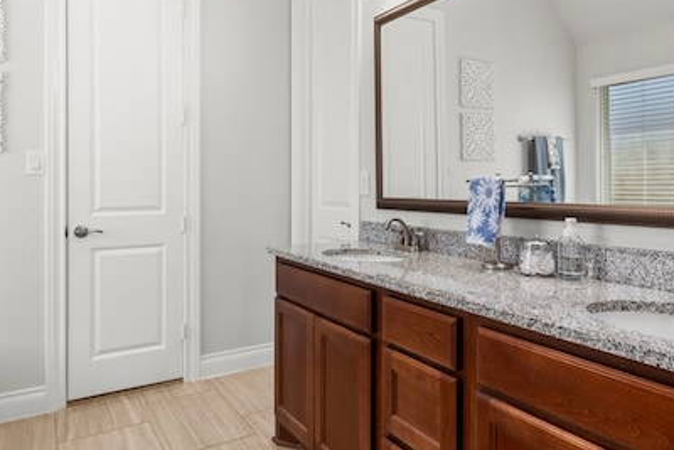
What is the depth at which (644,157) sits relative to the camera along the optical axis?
141 centimetres

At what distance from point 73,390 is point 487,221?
2.28 m

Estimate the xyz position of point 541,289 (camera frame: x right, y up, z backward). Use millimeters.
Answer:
(541, -166, -1365)

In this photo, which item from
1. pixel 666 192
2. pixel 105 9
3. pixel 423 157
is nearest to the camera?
pixel 666 192

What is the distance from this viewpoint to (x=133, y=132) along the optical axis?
2779 mm

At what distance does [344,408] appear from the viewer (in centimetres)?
178

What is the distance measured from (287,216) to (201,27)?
4.09 feet

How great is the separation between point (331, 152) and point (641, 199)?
1.88 meters

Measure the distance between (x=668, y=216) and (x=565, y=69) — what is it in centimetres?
56

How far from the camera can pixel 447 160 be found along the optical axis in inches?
80.9

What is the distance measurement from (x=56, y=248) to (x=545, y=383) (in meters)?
2.40

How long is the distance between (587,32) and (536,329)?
1.00 meters

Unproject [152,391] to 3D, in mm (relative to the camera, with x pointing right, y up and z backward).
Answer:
(-1003, -901, -2899)

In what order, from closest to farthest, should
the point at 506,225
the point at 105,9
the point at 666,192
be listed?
1. the point at 666,192
2. the point at 506,225
3. the point at 105,9

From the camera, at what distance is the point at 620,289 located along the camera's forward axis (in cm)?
137

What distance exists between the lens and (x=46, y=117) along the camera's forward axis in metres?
2.54

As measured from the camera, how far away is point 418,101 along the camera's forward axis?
220 cm

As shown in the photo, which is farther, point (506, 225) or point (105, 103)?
point (105, 103)

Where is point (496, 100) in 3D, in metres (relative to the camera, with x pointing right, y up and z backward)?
(0.58, 0.45, -1.83)

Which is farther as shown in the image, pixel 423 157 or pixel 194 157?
pixel 194 157

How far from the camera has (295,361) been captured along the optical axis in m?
2.10

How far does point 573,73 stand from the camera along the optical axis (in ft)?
5.20

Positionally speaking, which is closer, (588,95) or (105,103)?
(588,95)
